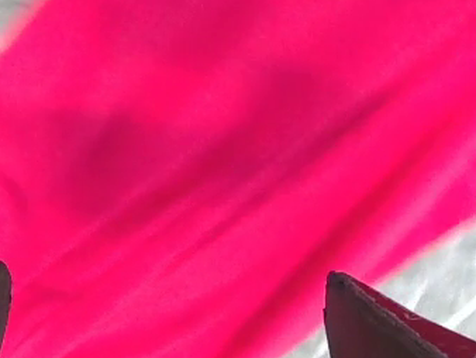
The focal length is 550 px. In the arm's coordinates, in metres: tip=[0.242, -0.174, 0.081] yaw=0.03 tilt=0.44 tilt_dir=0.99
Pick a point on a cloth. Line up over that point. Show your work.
Cloth: at (290, 75)
Spot straight below the gripper: (126, 176)
Offset right in the picture ~ 0.061 m
Offset up in the picture ~ 0.035 m
Picture right, in the arm's axes = (cos(yaw), sin(yaw)) = (cos(0.03), sin(0.03)) = (1.000, 0.030)
Picture up, in the arm's axes = (-sin(yaw), cos(yaw)) = (-0.030, 1.000)
Move = offset right * picture right + offset up * picture up = 0.061 * (1.000, 0.030) + 0.035 * (-0.030, 1.000) = (0.060, 0.037) m
New position = tip + move = (0.242, -0.174) + (0.060, 0.037) = (0.302, -0.137) m
Distance to move = sqrt(0.060**2 + 0.037**2) = 0.070 m
Lined up before moving (within 0.02 m)? 0.070 >= 0.02, so no
